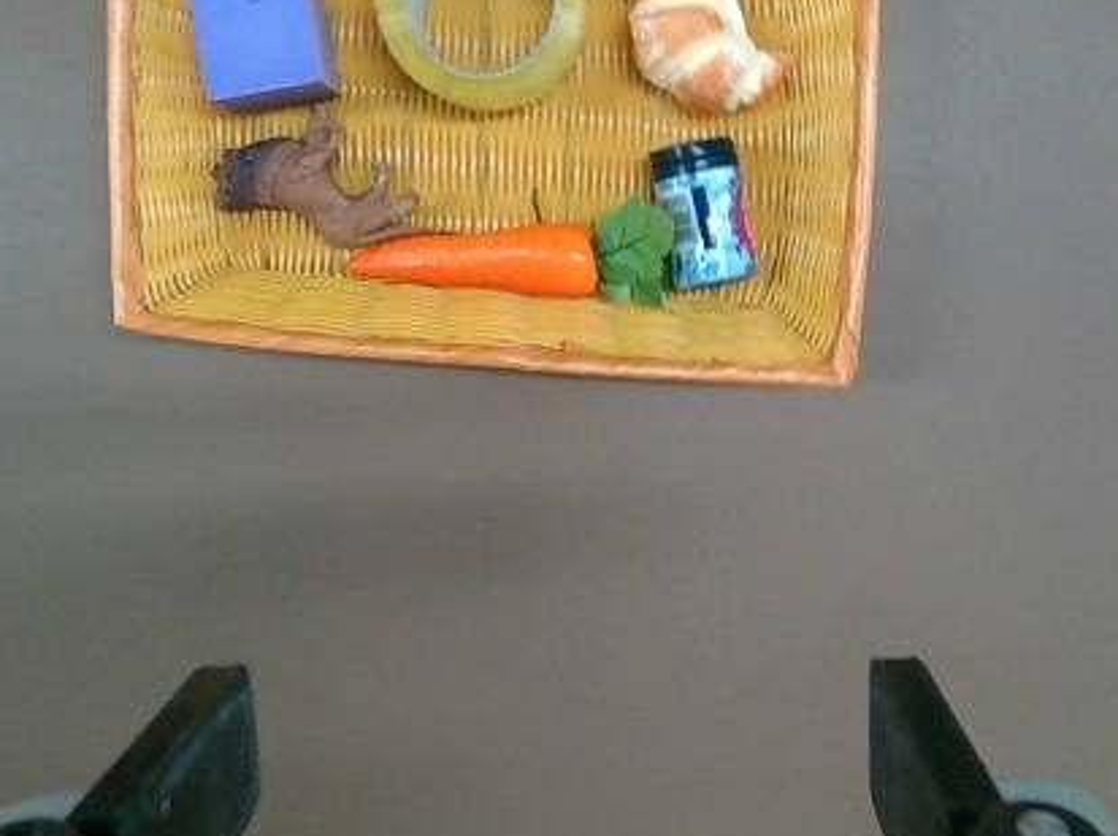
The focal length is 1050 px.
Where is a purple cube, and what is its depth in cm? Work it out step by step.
Location: (263, 36)
Edges: (200, 48), (328, 27)
Apparent span = √((328 − 200)² + (48 − 27)²) = 130 px
Real span ≈ 6.6 cm
Distance from the camera = focal length × real span ÷ apparent span = 1050 × 6.6 ÷ 130 = 53.3 cm
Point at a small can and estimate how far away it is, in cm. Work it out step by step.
Location: (697, 177)
Edges: (690, 145), (717, 283)
Apparent span = √((717 − 690)² + (283 − 145)²) = 141 px
Real span ≈ 7.6 cm
Distance from the camera = focal length × real span ÷ apparent span = 1050 × 7.6 ÷ 141 = 56.6 cm
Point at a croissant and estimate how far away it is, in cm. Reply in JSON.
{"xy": [697, 50], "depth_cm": 56.2}
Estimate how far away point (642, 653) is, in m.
0.623
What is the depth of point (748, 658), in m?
0.626
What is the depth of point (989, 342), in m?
0.622
